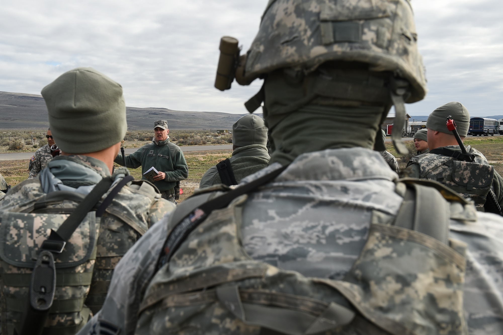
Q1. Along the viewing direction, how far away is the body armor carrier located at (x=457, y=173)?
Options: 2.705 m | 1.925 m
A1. 2.705 m

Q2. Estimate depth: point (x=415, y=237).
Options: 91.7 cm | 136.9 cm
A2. 91.7 cm

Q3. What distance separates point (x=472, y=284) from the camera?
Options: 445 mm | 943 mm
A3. 943 mm

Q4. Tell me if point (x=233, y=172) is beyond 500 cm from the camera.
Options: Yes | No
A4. No

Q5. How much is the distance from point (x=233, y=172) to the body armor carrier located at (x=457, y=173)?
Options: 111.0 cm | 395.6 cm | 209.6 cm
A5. 111.0 cm

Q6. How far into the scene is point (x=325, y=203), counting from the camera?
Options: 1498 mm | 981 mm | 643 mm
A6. 981 mm

